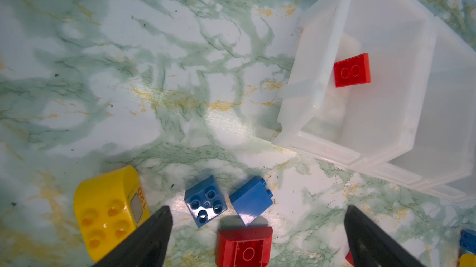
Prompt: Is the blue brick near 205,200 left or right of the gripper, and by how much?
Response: Left by 5.0 cm.

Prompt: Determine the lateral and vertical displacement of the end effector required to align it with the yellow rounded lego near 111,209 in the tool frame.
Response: Left by 10.8 cm, down by 3.2 cm.

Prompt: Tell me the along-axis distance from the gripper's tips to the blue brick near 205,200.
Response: 6.1 cm.

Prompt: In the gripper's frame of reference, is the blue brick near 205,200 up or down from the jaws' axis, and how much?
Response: Down by 6.3 cm.

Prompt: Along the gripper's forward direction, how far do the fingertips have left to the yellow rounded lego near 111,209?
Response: 2.9 cm.

